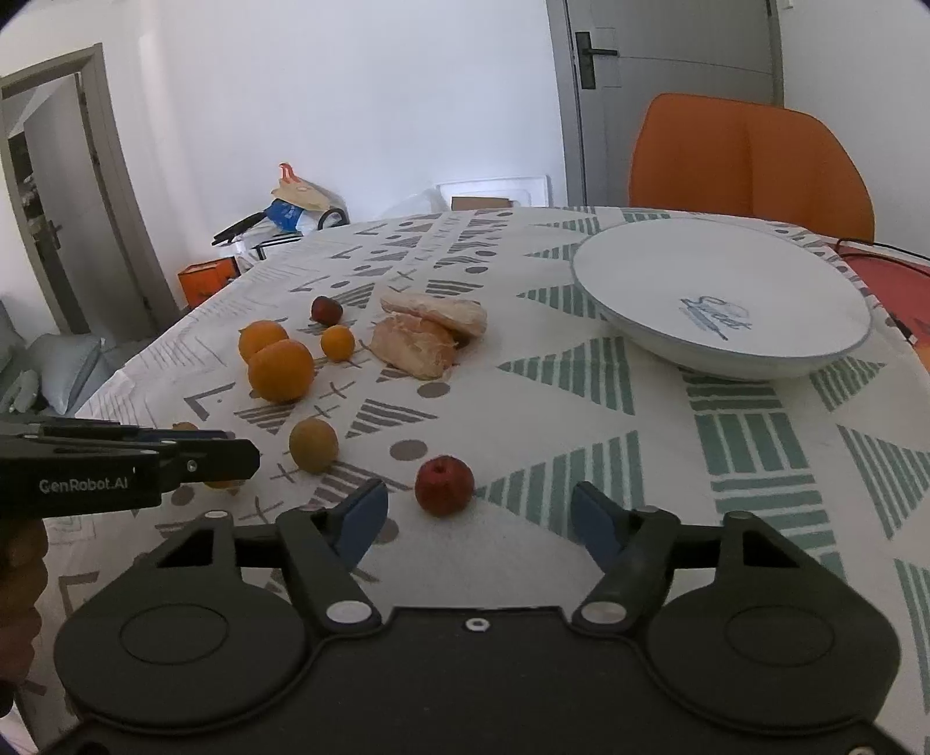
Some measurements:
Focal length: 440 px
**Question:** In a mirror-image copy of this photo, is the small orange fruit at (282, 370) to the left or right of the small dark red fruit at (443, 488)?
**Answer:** right

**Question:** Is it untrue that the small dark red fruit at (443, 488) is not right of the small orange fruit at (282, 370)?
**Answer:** yes

